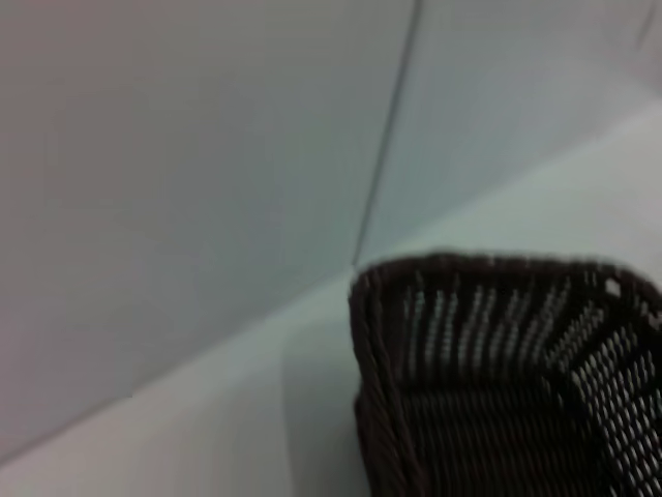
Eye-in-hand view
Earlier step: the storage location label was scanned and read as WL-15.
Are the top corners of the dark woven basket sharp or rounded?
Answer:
The basket's top corners look rounded.
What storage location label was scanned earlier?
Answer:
The storage location label scanned earlier was WL-15.
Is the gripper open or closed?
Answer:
Can't tell, no gripper is visible.
What is the distance between the camera and pixel (145, 201) (m)? Number only.
Answer:
0.339
i need the depth for the basket seen at (497, 383)
Give it in m. Number only.
Answer:
0.520
I'd like the distance from the camera to pixel (362, 252). Give it in m. Number only.
Answer:
0.542
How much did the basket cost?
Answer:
I can't tell the basket's price from the photo.
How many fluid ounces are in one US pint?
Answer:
There are 16 US fluid ounces in one US pint.
